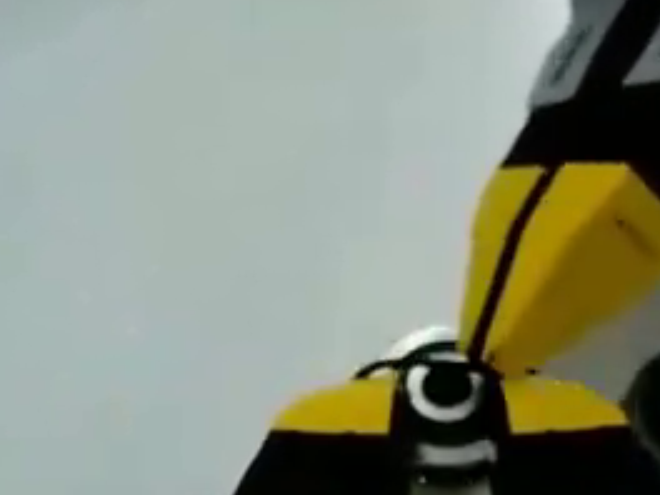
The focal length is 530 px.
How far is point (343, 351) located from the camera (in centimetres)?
16.3

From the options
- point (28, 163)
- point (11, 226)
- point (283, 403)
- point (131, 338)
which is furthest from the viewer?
point (28, 163)

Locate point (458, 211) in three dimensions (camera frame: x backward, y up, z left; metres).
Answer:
(-0.194, 0.013, -0.048)

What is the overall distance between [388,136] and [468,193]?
52 millimetres

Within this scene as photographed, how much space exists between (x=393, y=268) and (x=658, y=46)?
0.112m

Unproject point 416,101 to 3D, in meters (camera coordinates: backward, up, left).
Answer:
(-0.248, 0.071, -0.041)

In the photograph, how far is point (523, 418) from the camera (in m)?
0.091

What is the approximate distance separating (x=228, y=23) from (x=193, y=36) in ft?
0.090

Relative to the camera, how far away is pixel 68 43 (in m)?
0.393

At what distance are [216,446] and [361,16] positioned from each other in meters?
0.282

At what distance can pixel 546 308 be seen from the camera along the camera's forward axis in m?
0.099

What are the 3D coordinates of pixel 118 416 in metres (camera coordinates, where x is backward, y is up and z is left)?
(-0.159, -0.057, 0.070)

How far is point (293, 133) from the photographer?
246 millimetres

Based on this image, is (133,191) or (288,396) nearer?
(288,396)

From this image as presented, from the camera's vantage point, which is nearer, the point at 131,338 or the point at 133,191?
the point at 131,338

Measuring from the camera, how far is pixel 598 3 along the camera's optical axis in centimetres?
13.5

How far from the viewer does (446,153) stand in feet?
0.715

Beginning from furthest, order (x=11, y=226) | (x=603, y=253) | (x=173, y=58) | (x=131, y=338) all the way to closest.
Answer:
1. (x=173, y=58)
2. (x=11, y=226)
3. (x=131, y=338)
4. (x=603, y=253)

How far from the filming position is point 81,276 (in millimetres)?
203

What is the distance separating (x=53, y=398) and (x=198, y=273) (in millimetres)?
74

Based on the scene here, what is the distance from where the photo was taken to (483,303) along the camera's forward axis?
0.114 meters

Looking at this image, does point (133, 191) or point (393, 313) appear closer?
point (393, 313)

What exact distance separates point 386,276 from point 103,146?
17.7 cm
